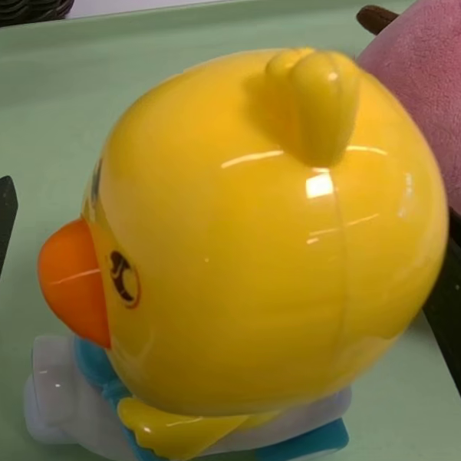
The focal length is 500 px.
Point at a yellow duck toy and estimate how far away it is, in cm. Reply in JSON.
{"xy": [242, 265], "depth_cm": 6.0}
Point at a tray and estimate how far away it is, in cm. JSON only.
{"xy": [37, 82], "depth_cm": 22.9}
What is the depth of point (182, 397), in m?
0.071
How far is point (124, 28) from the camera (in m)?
0.243
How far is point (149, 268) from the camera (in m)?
0.065
